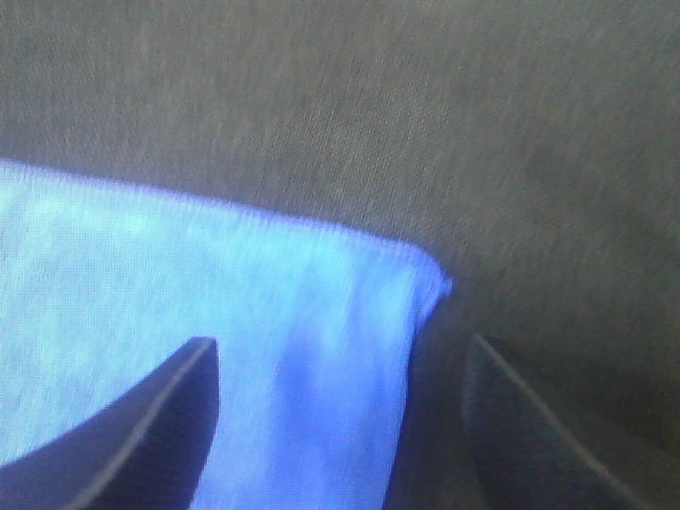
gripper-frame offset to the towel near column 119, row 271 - Left 7cm / up 0cm / forward 5cm
